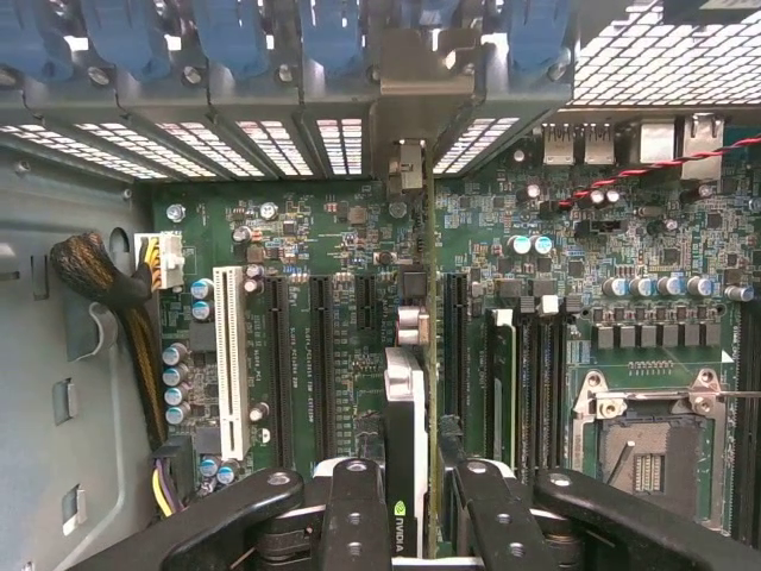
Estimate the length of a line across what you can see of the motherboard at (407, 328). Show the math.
True size ≈ 27.6 cm
Edges: (161, 318), (740, 342)
Size in pixels = √((740 − 161)² + (342 − 318)²) = 579 px
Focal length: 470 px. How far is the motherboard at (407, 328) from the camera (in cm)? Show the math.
Depth = focal length × true size / size in pixels = 470 × 27.6 / 579 = 22.4 cm
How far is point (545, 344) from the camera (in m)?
0.218
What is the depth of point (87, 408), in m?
0.170
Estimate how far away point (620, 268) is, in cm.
22.0
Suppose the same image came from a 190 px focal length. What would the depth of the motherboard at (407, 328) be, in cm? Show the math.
Depth = focal length × true size / size in pixels = 190 × 27.6 / 579 = 9.1 cm
